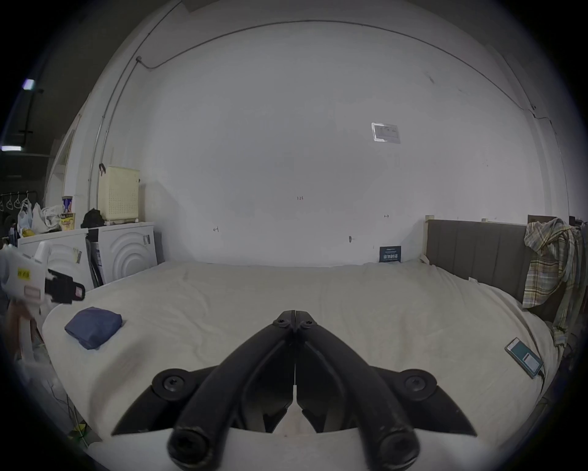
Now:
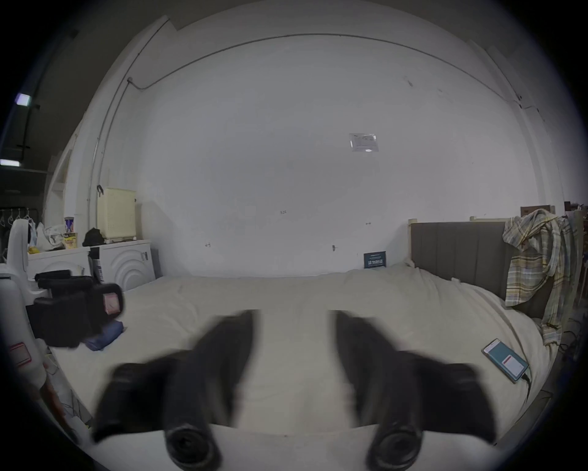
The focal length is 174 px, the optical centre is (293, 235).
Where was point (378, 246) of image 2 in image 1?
[394, 240]
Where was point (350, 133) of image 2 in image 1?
[372, 123]
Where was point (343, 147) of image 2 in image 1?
[364, 137]
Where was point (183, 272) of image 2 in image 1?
[187, 257]
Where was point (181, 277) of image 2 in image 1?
[185, 263]
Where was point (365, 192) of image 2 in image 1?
[384, 184]
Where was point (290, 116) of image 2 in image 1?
[311, 100]
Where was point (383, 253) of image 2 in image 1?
[398, 248]
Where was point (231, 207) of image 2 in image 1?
[244, 190]
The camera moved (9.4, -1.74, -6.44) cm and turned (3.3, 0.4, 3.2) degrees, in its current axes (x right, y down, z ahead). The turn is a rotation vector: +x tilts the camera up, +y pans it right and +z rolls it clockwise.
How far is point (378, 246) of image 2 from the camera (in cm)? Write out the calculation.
Same point in image 1: (394, 240)
Lens distortion: too large to triangulate
Estimated depth ≈ 117.9 cm
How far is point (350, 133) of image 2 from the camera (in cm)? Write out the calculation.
Same point in image 1: (372, 123)
Lens distortion: too large to triangulate
Estimated depth ≈ 115.3 cm
